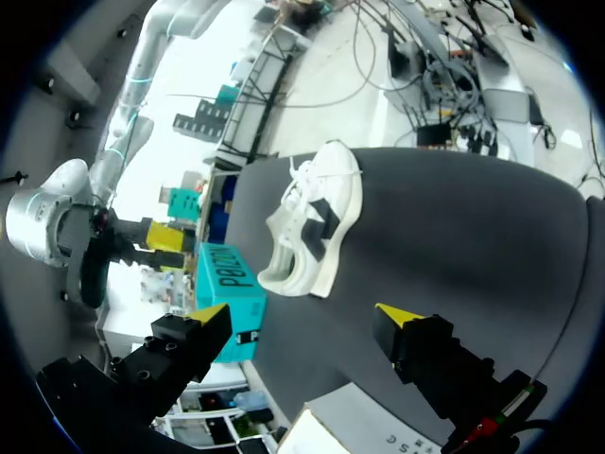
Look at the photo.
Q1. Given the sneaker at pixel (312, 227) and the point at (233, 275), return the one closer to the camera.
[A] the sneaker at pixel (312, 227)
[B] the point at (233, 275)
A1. A

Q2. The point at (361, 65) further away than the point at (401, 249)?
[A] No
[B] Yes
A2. B

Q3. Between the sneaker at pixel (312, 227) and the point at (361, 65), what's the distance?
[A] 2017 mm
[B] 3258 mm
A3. A

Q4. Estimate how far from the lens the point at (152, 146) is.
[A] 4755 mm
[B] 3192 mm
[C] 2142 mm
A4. C

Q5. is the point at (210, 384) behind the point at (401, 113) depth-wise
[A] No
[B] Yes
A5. B

